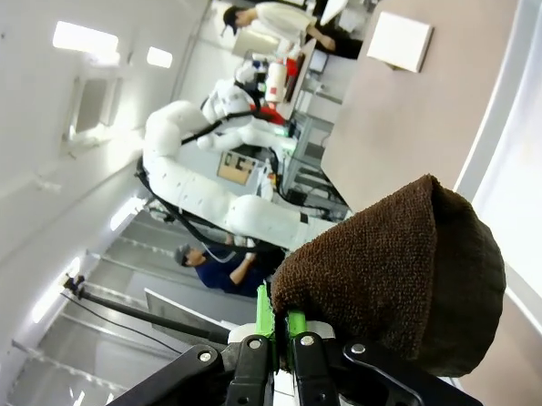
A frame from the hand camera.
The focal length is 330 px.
<question>The cloth at (396,273) to the surface at (159,351), how far?</question>
<answer>3551 mm.</answer>
<question>What's the as-the-crow-flies distance from the surface at (16,11) to the surface at (373,278)?</question>
<answer>2189 mm.</answer>
<question>By how much does the camera's distance to the surface at (159,351) exceed its distance to the cloth at (396,273)?</question>
<answer>2976 mm.</answer>
<question>Between the surface at (260,367) and the surface at (373,278), which is further from where the shot was taken?</question>
<answer>The surface at (373,278).</answer>
<question>Which one is deeper in the image, the surface at (16,11) or the surface at (97,398)?</question>
<answer>The surface at (97,398).</answer>
<question>Not the pixel distance, the real one: how far is the surface at (76,76) from the surface at (475,384)?</question>
<answer>2950 mm.</answer>
<question>Tell me the distance from the viewpoint to the surface at (475,384).</question>
<answer>260 mm.</answer>
